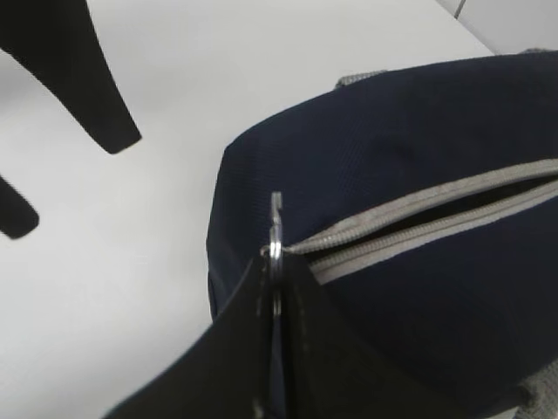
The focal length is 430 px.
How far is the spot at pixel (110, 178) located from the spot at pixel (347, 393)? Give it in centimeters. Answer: 38.8 cm
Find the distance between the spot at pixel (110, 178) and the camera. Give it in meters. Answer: 0.406 m
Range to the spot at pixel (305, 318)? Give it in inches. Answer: 3.3 in
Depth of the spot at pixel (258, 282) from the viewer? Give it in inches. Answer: 3.9 in
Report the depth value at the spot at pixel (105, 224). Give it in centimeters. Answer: 38.2 cm
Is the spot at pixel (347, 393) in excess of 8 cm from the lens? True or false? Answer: False
